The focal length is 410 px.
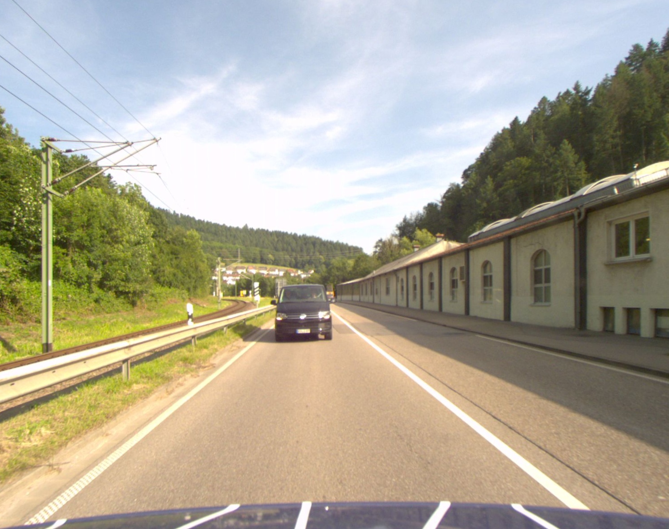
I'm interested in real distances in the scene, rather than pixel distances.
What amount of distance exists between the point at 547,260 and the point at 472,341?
6003mm

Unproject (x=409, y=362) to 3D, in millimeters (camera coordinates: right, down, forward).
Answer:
(1750, 2364, 9751)

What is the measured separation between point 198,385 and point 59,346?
14.2 m

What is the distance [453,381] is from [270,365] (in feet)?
13.8

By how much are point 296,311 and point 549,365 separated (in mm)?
7068

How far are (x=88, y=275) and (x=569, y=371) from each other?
3111 centimetres

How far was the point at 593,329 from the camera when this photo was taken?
540 inches

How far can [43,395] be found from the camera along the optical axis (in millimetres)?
4203

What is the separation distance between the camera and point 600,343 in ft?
38.3

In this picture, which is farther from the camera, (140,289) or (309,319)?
(140,289)

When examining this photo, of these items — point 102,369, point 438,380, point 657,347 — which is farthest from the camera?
point 657,347

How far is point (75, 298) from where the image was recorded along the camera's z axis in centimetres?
2607

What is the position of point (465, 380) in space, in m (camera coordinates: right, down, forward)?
(2.40, 2.17, 7.61)

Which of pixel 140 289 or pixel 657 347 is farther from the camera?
pixel 140 289

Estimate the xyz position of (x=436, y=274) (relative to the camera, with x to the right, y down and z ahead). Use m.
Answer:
(7.29, 0.87, 30.39)

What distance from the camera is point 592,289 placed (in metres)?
13.9

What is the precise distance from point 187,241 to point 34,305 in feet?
188

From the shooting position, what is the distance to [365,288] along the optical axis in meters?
69.8

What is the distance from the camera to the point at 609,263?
13.2 metres

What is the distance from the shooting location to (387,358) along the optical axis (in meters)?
10.3

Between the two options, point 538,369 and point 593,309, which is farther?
point 593,309

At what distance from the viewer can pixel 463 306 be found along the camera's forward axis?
2494cm

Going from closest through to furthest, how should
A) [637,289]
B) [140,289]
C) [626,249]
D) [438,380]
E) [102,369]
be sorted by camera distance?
[102,369] → [438,380] → [637,289] → [626,249] → [140,289]
